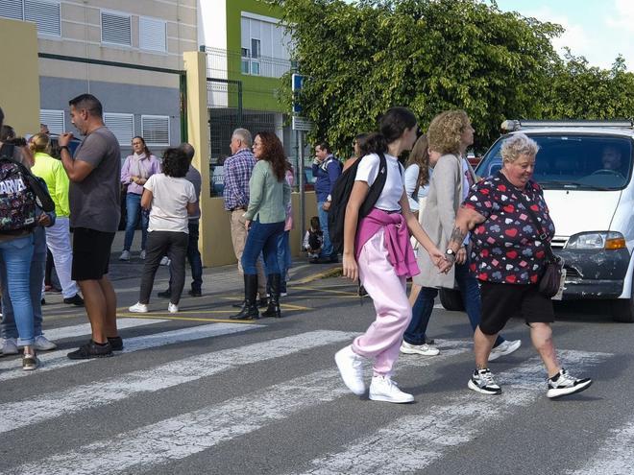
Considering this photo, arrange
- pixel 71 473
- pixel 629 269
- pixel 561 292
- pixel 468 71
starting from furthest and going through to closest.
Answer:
pixel 468 71
pixel 629 269
pixel 561 292
pixel 71 473

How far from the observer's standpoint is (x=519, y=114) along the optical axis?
16.8m

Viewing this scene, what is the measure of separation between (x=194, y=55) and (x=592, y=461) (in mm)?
11537

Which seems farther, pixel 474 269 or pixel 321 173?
pixel 321 173

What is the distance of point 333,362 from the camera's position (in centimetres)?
783

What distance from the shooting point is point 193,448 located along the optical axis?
5313 mm

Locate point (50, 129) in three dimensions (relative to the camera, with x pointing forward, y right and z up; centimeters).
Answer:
(2357, -620, 253)

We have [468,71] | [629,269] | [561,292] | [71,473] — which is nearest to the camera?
[71,473]

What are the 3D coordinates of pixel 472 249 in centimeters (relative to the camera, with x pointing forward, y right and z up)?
(669, 104, -8)

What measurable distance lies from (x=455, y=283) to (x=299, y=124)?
8031mm

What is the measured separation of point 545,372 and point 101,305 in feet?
11.1

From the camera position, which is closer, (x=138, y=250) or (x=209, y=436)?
(x=209, y=436)

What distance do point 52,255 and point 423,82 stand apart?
262 inches

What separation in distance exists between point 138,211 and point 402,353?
29.0 ft

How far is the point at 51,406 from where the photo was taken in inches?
248

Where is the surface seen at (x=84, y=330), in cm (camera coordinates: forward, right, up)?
(942, -217, -87)

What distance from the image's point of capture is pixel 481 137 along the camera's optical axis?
54.1 feet

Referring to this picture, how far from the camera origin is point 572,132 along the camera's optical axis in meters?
11.2

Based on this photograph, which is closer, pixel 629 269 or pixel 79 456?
pixel 79 456

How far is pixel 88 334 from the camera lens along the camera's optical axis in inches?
362

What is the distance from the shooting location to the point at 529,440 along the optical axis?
556 centimetres

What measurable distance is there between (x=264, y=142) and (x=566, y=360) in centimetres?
381

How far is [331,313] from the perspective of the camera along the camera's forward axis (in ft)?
35.4
